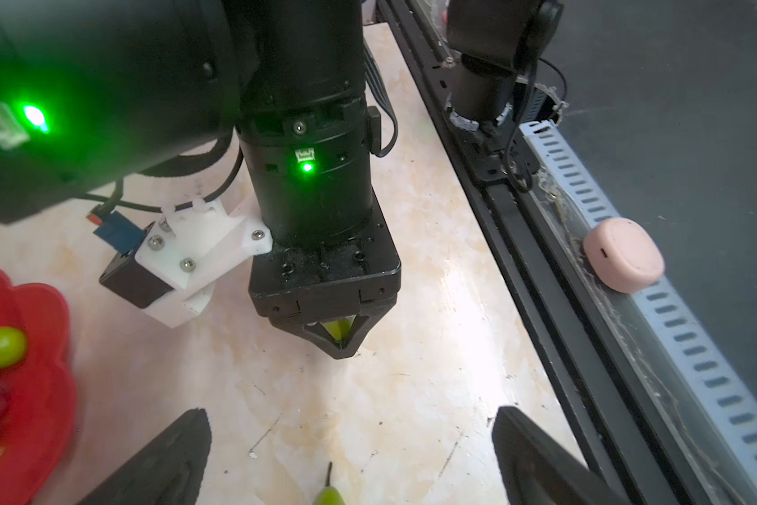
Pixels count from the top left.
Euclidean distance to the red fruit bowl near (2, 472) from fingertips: 316 mm.
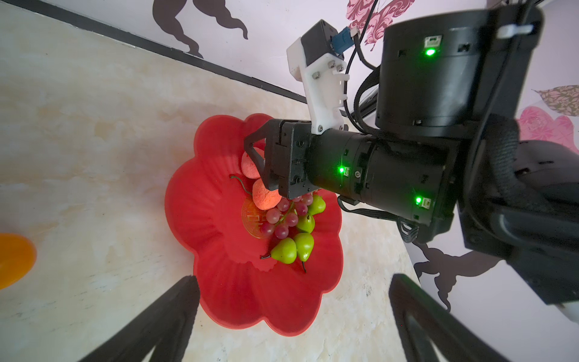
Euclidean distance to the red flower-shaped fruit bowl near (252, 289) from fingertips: 159 mm.
